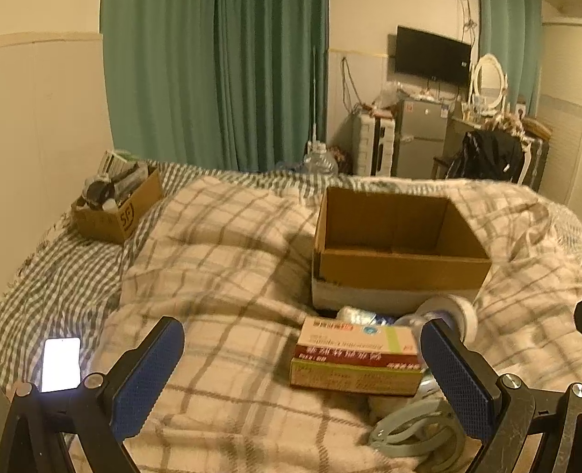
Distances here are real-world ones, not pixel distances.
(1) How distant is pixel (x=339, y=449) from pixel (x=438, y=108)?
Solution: distance from pixel (x=438, y=108) to pixel (x=339, y=449) is roughly 90.9 in
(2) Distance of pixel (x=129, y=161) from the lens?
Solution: The range from the camera to pixel (x=129, y=161) is 22.8 in.
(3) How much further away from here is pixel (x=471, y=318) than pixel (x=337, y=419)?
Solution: The extra depth of pixel (x=471, y=318) over pixel (x=337, y=419) is 2.6 in.
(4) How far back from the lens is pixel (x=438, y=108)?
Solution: In this image, the depth of pixel (x=438, y=108) is roughly 72.4 in.
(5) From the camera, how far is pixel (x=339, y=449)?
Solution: Pixel (x=339, y=449) appears at a camera distance of 6.0 in.
